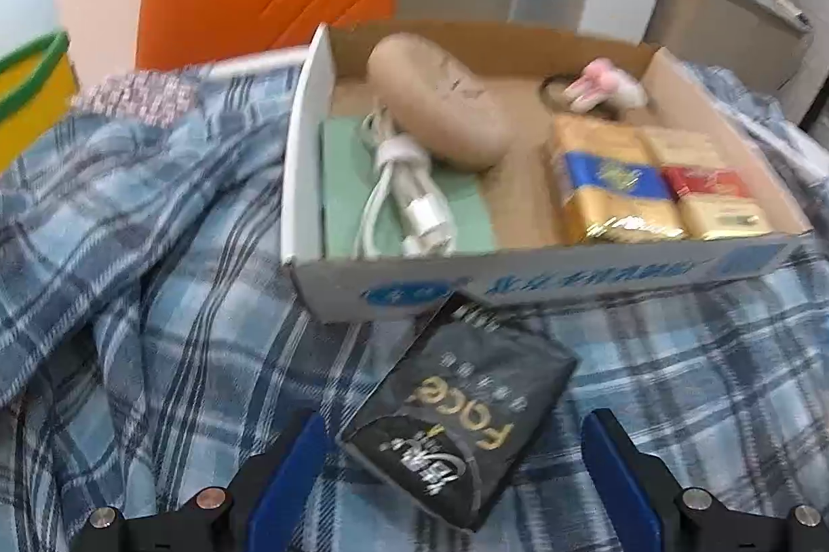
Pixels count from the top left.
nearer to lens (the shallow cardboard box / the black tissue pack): the black tissue pack
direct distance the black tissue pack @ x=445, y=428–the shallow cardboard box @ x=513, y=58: 24 cm
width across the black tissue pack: 4 cm
